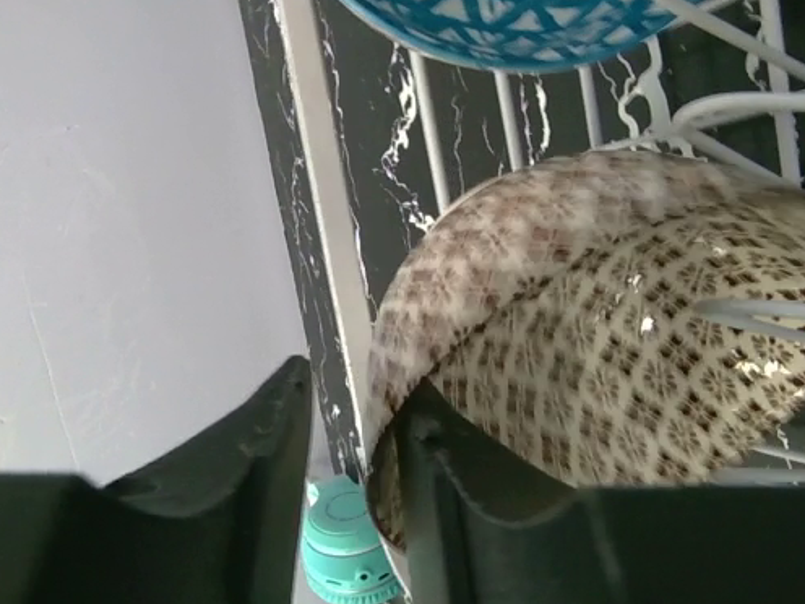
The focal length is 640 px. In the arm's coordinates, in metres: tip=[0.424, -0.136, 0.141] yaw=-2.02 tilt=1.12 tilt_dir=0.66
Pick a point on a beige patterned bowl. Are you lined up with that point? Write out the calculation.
Beige patterned bowl: pixel (609, 379)
Spot straight below the gripper: (590, 300)
Error right in the image ≈ 0.008 m
Error up in the image ≈ -0.024 m
Image right, in the arm's axes = (cos(yaw), sin(yaw)) = (cos(-2.02), sin(-2.02)) = (-0.434, -0.901)
Image up, in the arm's axes = (-sin(yaw), cos(yaw)) = (0.901, -0.434)
Move = error right × image right + error up × image up = 0.008 × (-0.434, -0.901) + (-0.024) × (0.901, -0.434) = (-0.025, 0.003) m
Goal = tip + move = (0.424, -0.136) + (-0.025, 0.003) = (0.399, -0.133) m
Distance to move = √((-0.025)² + 0.003²) = 0.025 m
Lined up (within 0.02 m)? 0.025 ≥ 0.02, so no
